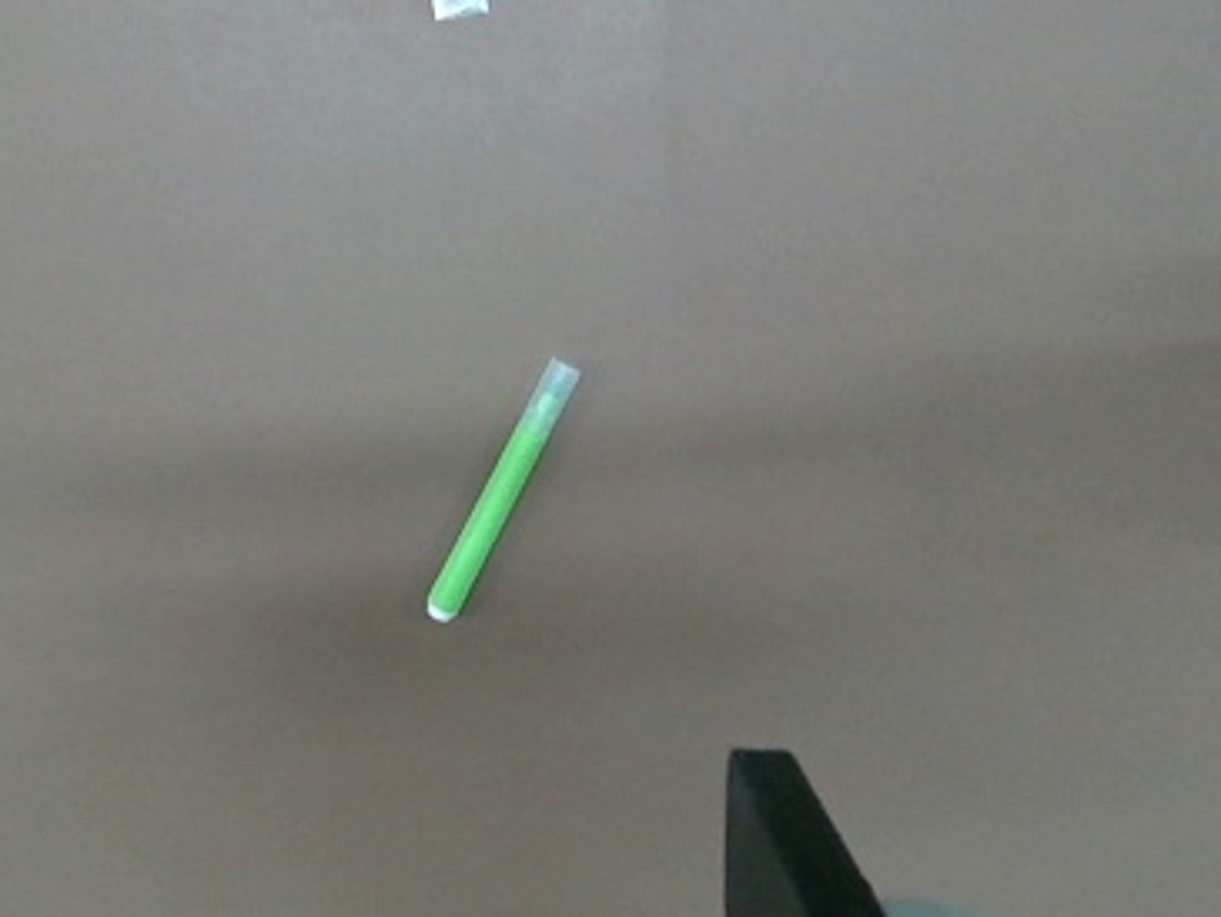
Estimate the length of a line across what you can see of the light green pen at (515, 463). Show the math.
Real size: about 13.1 cm
Edges: (435, 620), (565, 367)
Size in the image = sqrt((565 - 435)^2 + (620 - 367)^2) = 284 px
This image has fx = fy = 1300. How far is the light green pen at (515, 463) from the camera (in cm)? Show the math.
Depth = focal length * real size / size in the image = 1300 * 13.1 / 284 = 60.0 cm
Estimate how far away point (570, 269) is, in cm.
58.7
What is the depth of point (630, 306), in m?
0.587
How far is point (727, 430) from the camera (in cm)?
59.1
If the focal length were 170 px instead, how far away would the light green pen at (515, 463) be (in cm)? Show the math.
Depth = focal length * real size / size in the image = 170 * 13.1 / 284 = 7.8 cm
